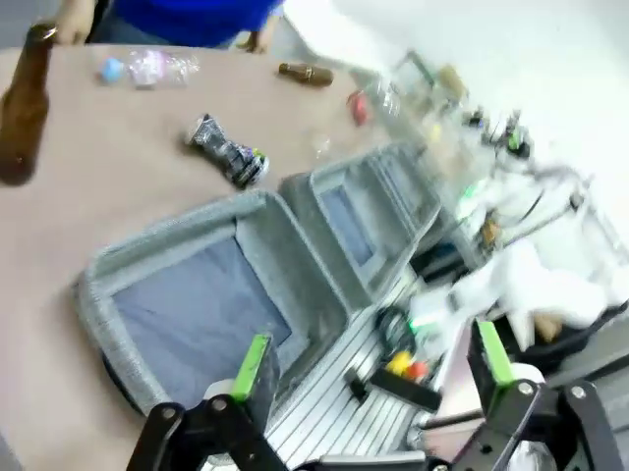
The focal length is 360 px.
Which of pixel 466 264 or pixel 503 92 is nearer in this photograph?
pixel 466 264

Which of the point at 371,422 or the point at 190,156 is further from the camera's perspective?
the point at 371,422

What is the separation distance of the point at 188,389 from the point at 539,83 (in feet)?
13.139

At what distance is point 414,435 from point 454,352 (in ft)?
1.200

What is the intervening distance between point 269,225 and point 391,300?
60.5 cm

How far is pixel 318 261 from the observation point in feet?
1.573

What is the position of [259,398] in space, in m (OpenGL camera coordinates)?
(-0.019, -0.054, -0.113)

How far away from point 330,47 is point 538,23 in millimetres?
3069

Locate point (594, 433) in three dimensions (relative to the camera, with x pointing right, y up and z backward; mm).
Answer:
(74, -51, -62)

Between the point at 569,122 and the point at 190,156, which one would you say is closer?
the point at 190,156

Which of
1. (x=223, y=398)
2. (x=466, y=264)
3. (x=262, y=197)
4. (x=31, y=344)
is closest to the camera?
(x=223, y=398)

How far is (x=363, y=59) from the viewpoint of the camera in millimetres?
1501

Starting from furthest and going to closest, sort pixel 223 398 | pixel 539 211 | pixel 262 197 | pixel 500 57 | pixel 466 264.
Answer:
pixel 500 57 → pixel 539 211 → pixel 466 264 → pixel 262 197 → pixel 223 398

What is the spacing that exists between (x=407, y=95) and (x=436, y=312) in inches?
66.27

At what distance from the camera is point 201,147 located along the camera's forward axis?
516 millimetres

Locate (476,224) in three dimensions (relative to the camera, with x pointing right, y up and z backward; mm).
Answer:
(1050, 109, -2158)

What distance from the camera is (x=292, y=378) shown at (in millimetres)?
422

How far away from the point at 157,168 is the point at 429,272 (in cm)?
209.6

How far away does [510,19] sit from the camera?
2.803 meters

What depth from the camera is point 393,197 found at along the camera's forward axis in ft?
2.436

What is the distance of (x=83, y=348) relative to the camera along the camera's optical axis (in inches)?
11.36

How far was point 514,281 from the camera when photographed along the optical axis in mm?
834

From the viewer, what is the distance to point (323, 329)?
1.637 ft
